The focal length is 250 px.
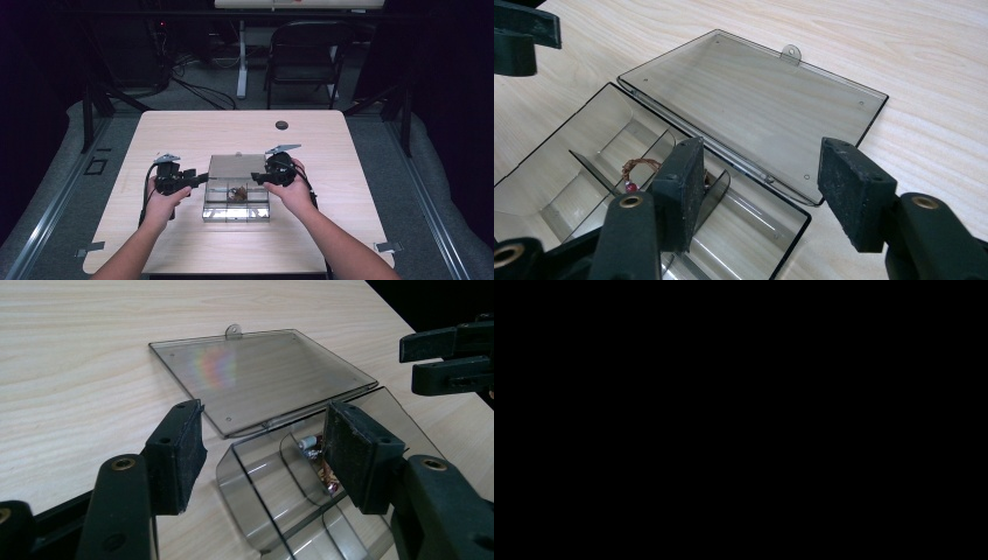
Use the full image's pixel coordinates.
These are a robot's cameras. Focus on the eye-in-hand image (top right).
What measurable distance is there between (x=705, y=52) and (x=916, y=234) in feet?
0.820

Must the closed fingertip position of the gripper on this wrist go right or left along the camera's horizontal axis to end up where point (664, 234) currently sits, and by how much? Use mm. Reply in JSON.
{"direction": "left", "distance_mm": 30}

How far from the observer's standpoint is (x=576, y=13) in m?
0.350

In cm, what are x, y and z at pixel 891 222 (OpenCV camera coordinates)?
(4.1, 2.2, 6.8)

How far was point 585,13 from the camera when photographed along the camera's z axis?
345 mm

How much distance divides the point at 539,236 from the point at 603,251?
205 millimetres

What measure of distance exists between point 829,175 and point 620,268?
0.072m

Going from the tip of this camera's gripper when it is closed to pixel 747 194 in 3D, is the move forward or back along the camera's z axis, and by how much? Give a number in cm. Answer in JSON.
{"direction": "forward", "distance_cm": 7.2}

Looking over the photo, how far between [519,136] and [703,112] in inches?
7.62

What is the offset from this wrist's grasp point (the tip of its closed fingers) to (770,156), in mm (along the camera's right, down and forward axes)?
(14, 7, 84)

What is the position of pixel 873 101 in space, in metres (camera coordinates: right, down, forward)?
(0.107, -0.031, 0.204)

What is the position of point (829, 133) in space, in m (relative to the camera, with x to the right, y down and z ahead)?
(0.070, -0.005, 0.197)

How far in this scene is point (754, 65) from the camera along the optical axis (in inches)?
9.65

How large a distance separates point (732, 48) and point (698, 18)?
0.234 feet

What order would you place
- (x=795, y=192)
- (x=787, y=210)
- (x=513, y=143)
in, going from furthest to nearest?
(x=513, y=143) > (x=787, y=210) > (x=795, y=192)

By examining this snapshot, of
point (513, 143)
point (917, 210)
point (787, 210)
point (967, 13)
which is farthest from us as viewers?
point (513, 143)

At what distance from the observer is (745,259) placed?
16.4cm

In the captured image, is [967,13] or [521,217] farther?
[967,13]

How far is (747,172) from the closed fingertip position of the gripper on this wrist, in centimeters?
3.5

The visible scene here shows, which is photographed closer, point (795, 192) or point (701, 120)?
point (795, 192)

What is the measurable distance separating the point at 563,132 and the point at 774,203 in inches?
6.53

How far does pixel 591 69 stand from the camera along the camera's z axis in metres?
0.286

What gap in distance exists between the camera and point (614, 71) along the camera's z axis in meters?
0.277

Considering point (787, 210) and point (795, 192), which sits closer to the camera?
point (795, 192)

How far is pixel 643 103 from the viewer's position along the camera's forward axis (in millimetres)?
186

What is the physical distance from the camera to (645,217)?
0.060m

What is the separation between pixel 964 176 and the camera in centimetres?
16.6
